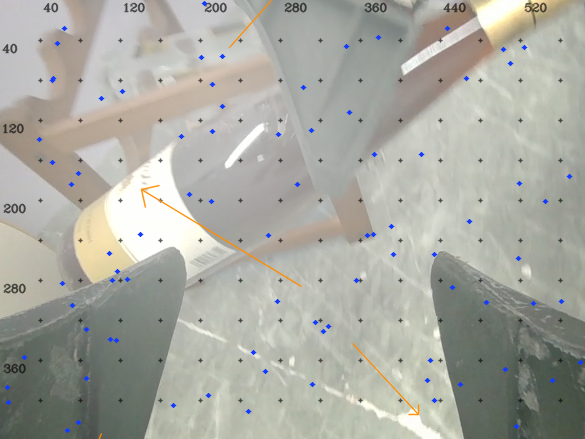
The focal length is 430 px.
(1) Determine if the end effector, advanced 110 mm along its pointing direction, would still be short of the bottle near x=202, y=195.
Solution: No
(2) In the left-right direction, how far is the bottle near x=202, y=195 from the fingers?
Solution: Left 57 mm
